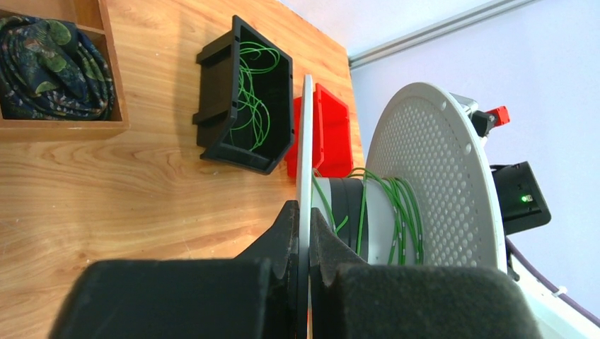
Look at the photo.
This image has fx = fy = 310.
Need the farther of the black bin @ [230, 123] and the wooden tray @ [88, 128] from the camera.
black bin

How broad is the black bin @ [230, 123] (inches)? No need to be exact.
5

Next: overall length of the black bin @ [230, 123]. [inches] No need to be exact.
7

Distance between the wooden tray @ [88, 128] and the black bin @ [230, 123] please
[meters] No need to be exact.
0.14

